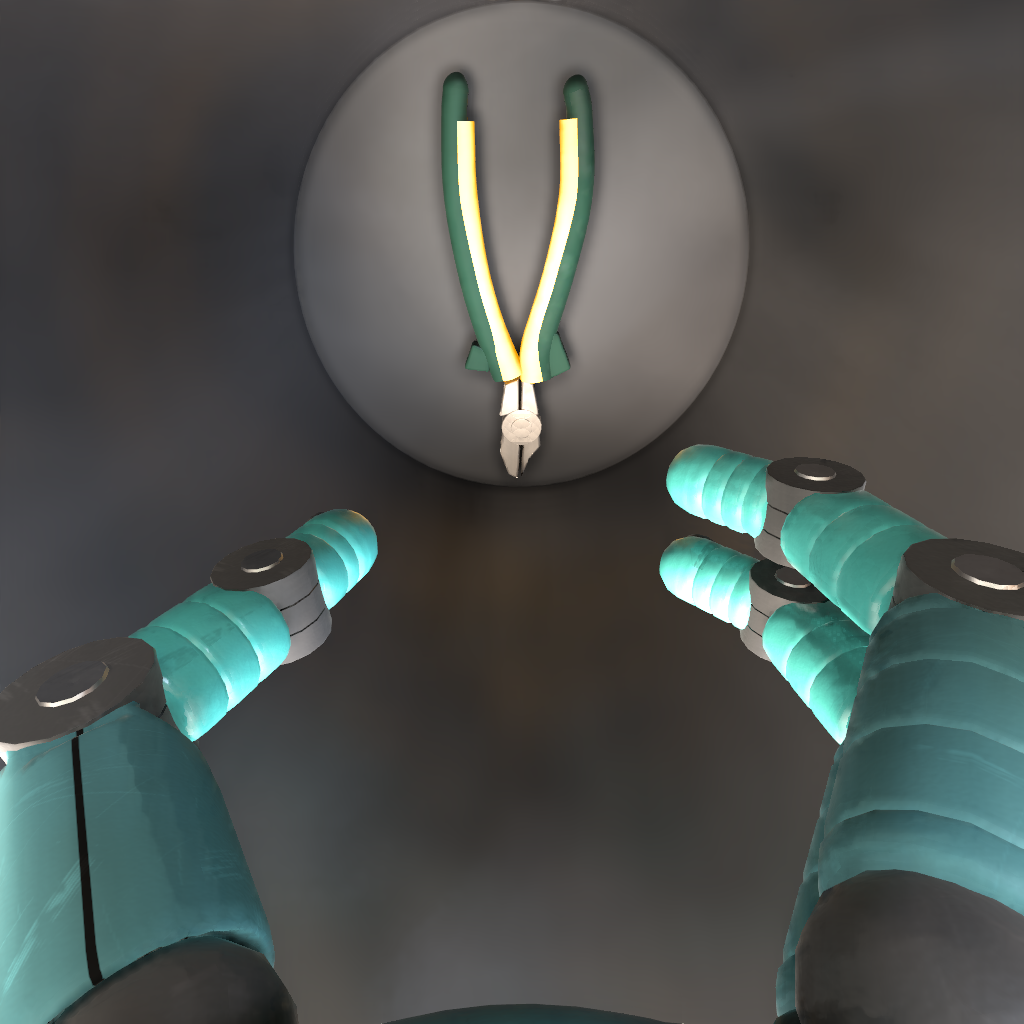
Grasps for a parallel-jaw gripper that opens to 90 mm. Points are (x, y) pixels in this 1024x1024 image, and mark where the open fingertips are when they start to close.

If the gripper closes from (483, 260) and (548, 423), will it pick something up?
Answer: No

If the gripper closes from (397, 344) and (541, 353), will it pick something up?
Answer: No

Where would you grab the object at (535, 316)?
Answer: [[439, 310], [588, 317]]

